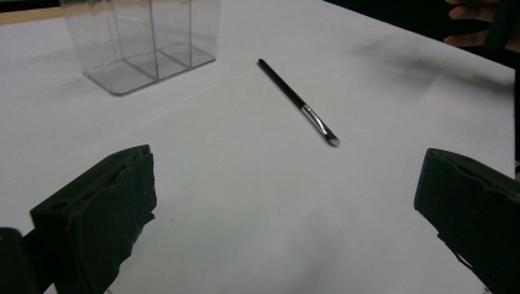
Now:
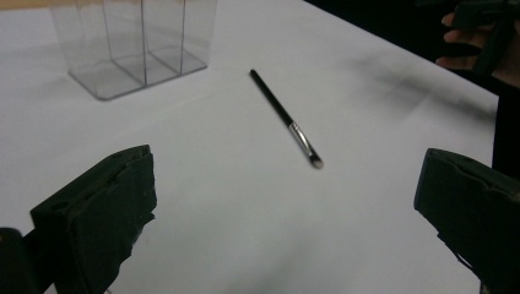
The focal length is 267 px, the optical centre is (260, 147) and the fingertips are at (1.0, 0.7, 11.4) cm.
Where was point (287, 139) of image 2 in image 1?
[299, 120]
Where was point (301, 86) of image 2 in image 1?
[310, 72]
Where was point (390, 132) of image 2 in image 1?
[405, 111]
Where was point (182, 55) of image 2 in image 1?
[190, 51]
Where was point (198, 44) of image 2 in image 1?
[205, 40]
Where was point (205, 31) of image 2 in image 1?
[211, 28]
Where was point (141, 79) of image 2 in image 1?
[153, 74]
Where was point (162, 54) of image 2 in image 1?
[171, 51]
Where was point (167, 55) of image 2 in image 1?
[176, 52]
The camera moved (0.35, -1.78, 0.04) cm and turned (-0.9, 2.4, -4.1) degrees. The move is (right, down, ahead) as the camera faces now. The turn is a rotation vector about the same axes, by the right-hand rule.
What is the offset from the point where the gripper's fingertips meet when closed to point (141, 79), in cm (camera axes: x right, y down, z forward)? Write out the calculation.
Match in image 1: (153, 74)
Lens distortion: small
With the camera's turn undone = (153, 74) rotated by (0.9, -2.4, 4.1) degrees = (145, 60)
Shift in y = 60 - 79 = -19 px
Pixels from centre = 60 - 147 = -87 px
Depth = (focal length * move down - pixels from centre * move ahead) / shift = (267 * (-1.78) - (-87) * 0.04) / (-19) = (-475.26 - (-3.48)) / (-19) = -471.78 / (-19) = 24.8 cm
Right of the camera = (x - centre x) * depth / focal length = (141 - 260) * 24.8 / 267 = -11.1 cm
Down from the camera = (y - centre y) * depth / focal length = (79 - 147) * 24.8 / 267 = -6.3 cm
From the fingertips = (right, down, depth) - fingertips = (-11.1, -6.3, 24.8) - (1.0, 0.7, 11.4) = (-12.1, -7.0, 13.4) cm
Between the fingers? no
